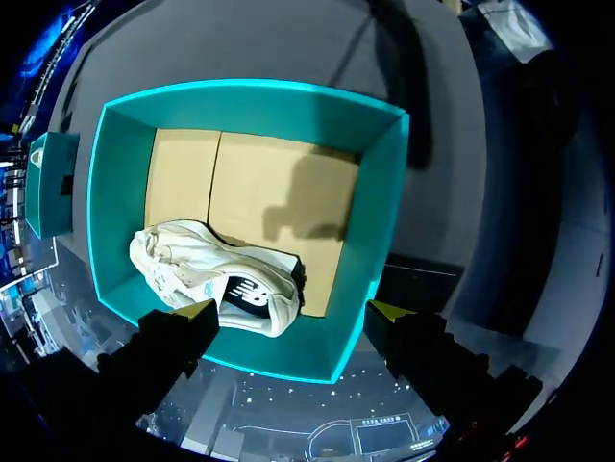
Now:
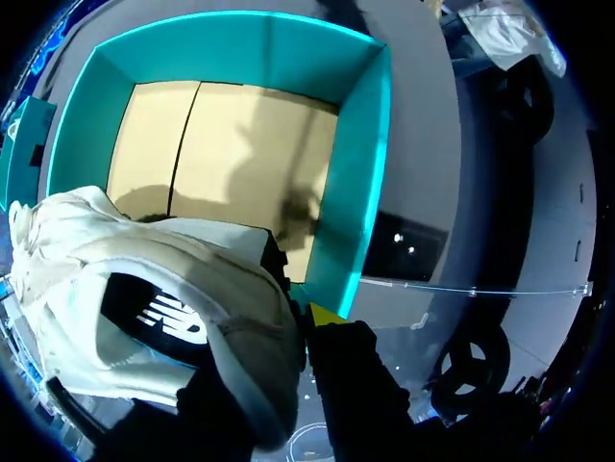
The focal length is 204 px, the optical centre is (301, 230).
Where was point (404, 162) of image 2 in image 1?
[424, 205]
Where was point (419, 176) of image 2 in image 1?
[438, 217]
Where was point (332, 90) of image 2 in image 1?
[354, 143]
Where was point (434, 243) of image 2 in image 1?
[449, 278]
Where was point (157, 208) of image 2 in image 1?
hidden
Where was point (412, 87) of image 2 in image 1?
[437, 117]
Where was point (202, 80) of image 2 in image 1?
[223, 130]
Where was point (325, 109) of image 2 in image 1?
[346, 159]
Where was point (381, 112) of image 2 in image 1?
[390, 202]
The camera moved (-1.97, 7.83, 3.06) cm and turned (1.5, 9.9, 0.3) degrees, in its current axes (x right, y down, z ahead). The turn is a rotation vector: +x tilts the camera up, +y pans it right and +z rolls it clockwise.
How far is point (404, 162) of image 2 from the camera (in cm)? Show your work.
Same point in image 1: (424, 205)
Lens distortion: too large to triangulate
Depth ≈ 29.3 cm
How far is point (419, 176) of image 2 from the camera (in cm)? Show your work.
Same point in image 1: (438, 217)
Lens distortion: too large to triangulate
Depth ≈ 30.2 cm
